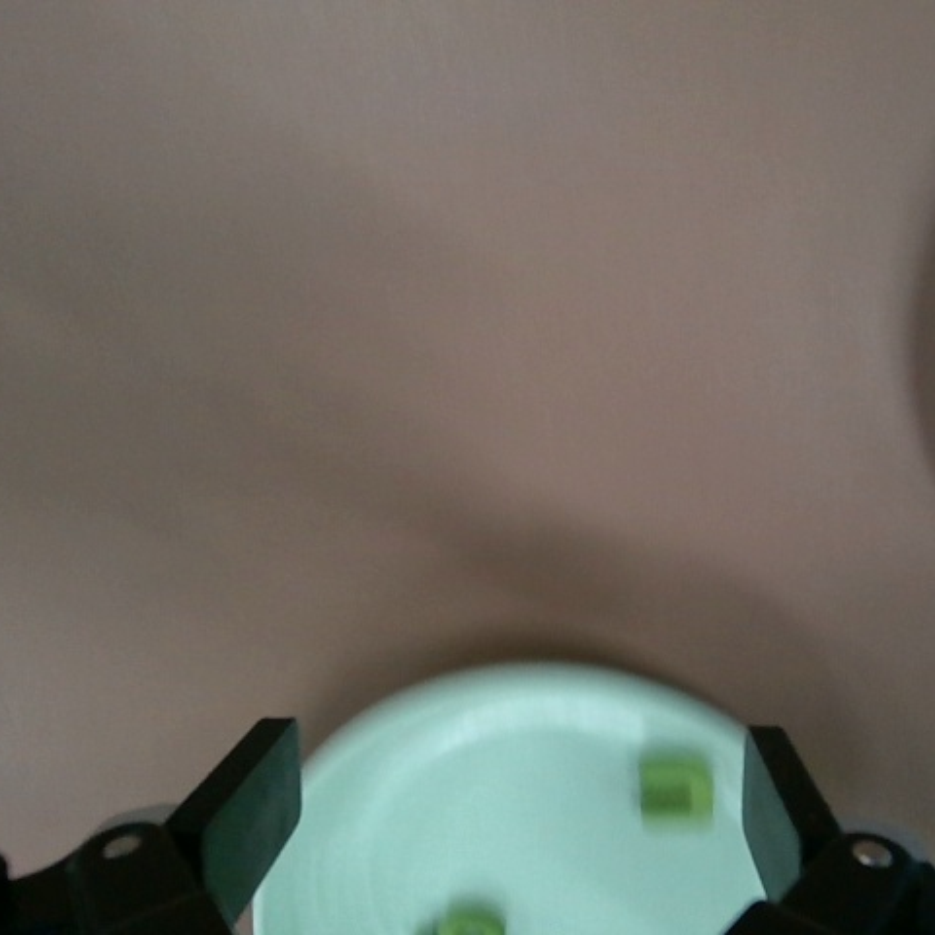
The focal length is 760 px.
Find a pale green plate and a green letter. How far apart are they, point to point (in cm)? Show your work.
Pale green plate: at (526, 782), depth ≈ 24.7 cm
Green letter: at (673, 785), depth ≈ 24.4 cm
Gap in the image plane ≈ 4.8 cm
Depth gap = 24.7 − 24.4 = 0.3 cm
Total distance = √(gap in the image plane² + depth gap²) = √(4.8² + 0.3²) = 4.8 cm
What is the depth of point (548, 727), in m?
0.240
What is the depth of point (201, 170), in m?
0.218
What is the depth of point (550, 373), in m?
0.226
